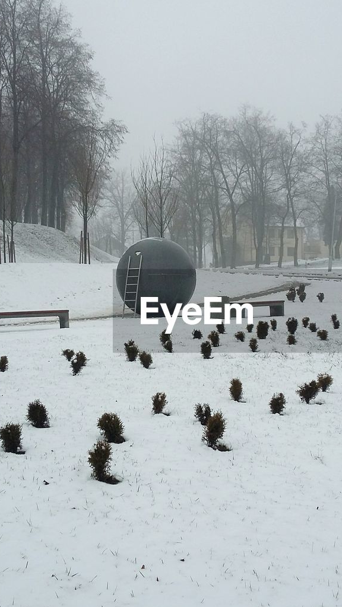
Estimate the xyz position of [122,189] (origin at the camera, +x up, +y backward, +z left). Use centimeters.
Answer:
(1570, -7673, 676)

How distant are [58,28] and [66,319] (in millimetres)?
27723

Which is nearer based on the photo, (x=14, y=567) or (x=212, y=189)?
(x=14, y=567)

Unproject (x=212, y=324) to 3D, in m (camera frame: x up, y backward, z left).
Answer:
(-0.57, -14.97, -1.13)

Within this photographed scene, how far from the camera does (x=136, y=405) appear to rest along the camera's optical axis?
23.7 feet

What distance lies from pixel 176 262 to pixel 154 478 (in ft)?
35.5

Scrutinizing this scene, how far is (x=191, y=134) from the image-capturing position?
49872 millimetres

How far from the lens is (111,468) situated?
5275 mm

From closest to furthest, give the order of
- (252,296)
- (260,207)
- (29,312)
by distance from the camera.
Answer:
(29,312)
(252,296)
(260,207)

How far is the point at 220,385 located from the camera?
8.27m

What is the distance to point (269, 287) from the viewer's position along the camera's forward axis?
84.0 feet

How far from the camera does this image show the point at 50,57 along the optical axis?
34.8 metres

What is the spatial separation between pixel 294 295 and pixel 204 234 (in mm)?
43893

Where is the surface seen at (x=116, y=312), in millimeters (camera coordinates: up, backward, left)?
(-318, -18987, 1861)

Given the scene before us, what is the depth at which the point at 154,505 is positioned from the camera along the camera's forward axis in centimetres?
458

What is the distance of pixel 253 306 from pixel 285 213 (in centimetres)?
3341

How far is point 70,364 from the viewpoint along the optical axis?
9.61 metres

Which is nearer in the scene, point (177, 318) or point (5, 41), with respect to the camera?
point (177, 318)

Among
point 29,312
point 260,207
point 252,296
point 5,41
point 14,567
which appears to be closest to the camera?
point 14,567

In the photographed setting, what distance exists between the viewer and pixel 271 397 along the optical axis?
761 centimetres

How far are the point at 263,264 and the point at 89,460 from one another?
189 ft

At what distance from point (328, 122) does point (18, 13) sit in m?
27.9

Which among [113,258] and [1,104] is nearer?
[1,104]
